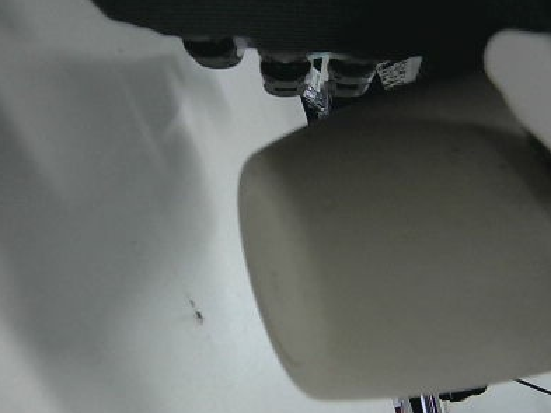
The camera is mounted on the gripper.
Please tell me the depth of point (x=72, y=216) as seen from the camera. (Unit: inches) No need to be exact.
6 inches
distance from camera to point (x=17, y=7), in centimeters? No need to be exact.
16 centimeters
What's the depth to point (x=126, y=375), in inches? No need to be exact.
7 inches
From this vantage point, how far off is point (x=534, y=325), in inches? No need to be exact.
4 inches
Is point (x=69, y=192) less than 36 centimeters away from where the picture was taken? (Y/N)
Y
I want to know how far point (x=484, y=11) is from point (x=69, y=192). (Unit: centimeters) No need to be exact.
11 centimeters
